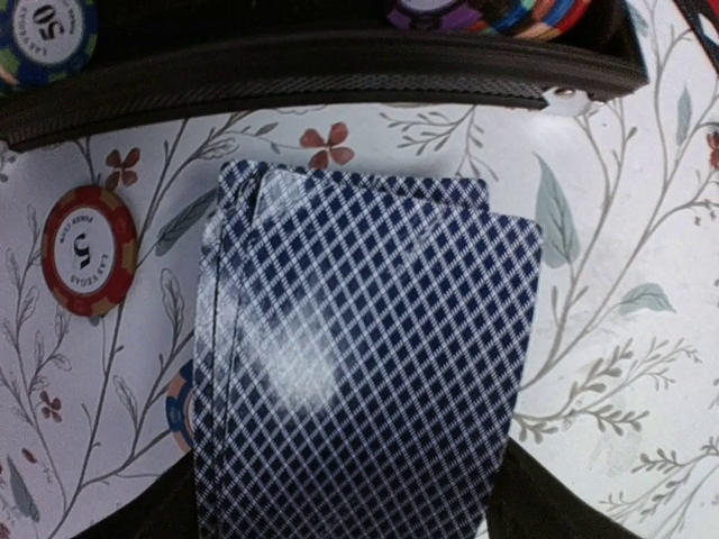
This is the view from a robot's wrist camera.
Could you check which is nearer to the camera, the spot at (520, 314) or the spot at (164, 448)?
the spot at (520, 314)
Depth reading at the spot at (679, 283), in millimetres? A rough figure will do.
about 97 millimeters
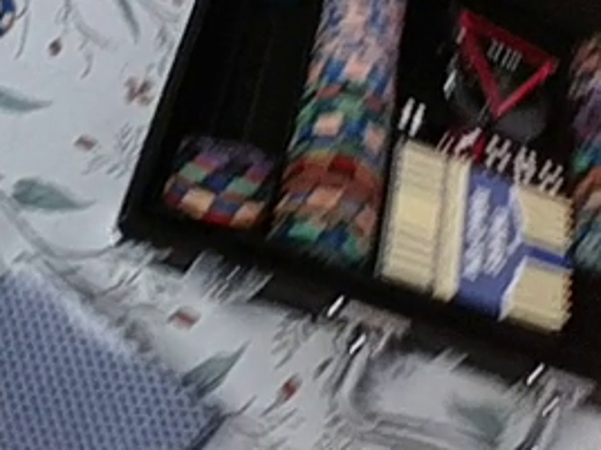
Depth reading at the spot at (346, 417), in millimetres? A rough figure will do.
about 289 millimeters
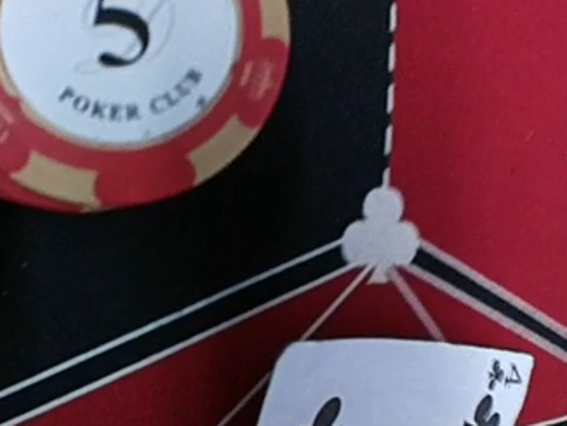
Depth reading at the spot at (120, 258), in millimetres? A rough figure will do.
about 87 millimeters
